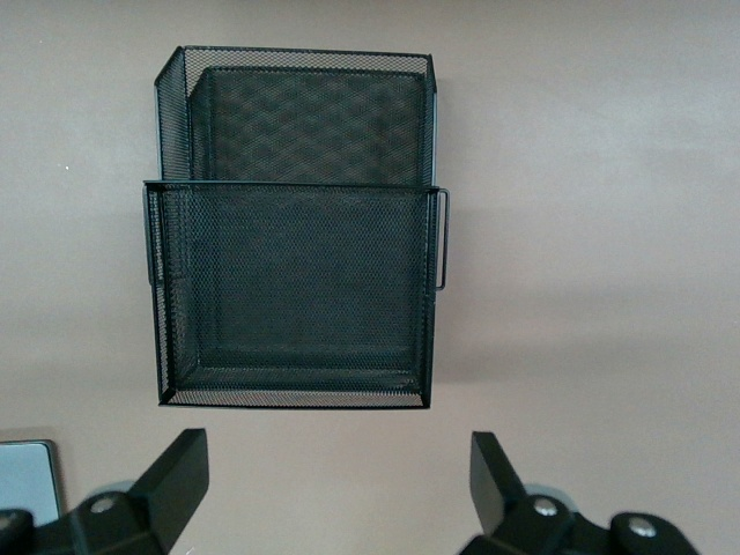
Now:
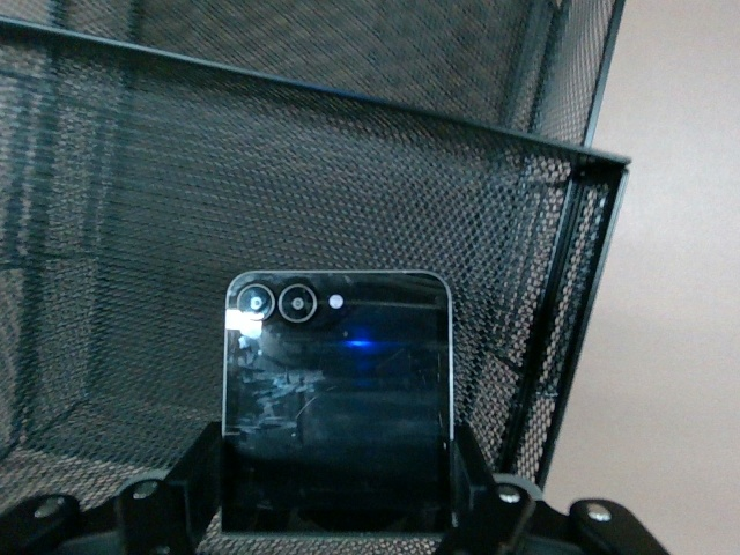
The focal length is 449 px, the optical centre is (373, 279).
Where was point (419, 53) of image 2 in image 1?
[366, 128]
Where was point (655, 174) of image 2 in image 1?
[512, 168]
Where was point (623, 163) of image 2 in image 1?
[437, 189]
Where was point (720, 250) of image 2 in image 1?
[561, 204]
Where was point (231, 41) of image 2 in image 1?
[265, 141]
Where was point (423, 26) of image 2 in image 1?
[365, 113]
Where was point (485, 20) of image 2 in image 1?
[398, 103]
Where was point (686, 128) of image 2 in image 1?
[525, 139]
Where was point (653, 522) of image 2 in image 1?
[555, 371]
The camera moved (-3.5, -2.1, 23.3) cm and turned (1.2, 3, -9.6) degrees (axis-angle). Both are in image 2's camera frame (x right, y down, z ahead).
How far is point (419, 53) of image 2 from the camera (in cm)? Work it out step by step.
Same point in image 1: (366, 128)
Lens distortion: small
Without the rotation = (366, 128) rotated by (-1.2, -3, 9.6) degrees = (367, 137)
Shift in y = 137 - 53 = 84 px
Pixels from centre = 137 - 279 = -142 px
Depth = (focal length * move down - pixels from centre * move ahead) / shift = (449 * (-2.1) - (-142) * 23.3) / 84 = (-942.9 - (-3308.6)) / 84 = 2365.7 / 84 = 28.2 cm
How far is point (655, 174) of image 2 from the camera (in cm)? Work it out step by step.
Same point in image 1: (512, 168)
Lens distortion: small
Without the rotation = (512, 168) rotated by (-1.2, -3, 9.6) degrees = (502, 202)
Shift in x = 502 - 655 = -153 px
Pixels from centre = 502 - 373 = 129 px
Depth = (focal length * move right - pixels from centre * move ahead) / shift = (449 * (-3.5) - 129 * 23.3) / (-153) = (-1571.5 - 3005.7) / (-153) = -4577.2 / (-153) = 29.9 cm
